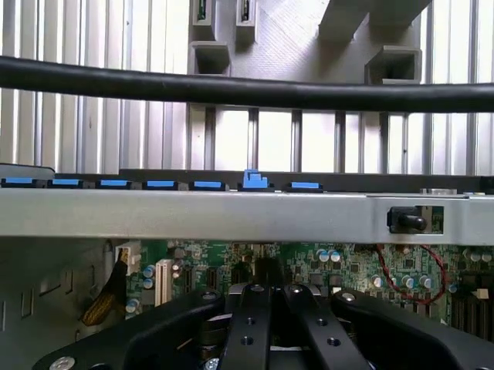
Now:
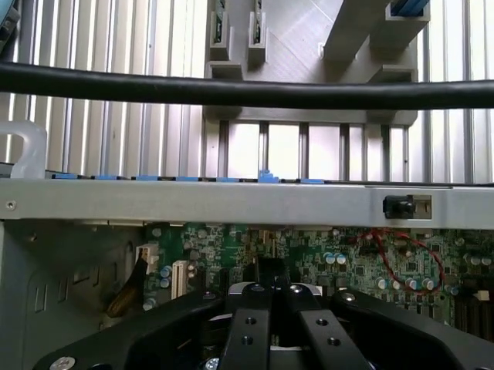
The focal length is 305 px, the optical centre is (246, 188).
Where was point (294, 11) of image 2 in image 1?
out of view
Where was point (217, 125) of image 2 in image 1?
[202, 112]
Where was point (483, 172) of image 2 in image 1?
[486, 162]
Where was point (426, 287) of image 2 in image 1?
[423, 285]
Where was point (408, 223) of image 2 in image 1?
[416, 239]
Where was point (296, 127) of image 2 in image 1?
[289, 114]
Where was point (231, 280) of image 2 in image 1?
[218, 280]
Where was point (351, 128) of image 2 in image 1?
[347, 115]
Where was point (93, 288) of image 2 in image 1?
[65, 296]
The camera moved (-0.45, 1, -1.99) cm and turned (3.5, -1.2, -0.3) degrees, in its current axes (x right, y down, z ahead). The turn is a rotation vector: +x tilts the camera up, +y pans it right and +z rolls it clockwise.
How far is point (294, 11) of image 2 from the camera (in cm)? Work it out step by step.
Match in image 1: out of view, so can't triangulate
Depth ≈ 29.7 cm
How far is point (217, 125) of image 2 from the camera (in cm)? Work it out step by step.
Match in image 1: (202, 112)
Lens distortion: small
Corrected for the turn = (202, 112) rotated by (-3.5, 1.2, 0.3) degrees = (209, 131)
Parallax in x = 209 - 217 = -8 px, too small to triangulate
Depth ≈ 30.0 cm
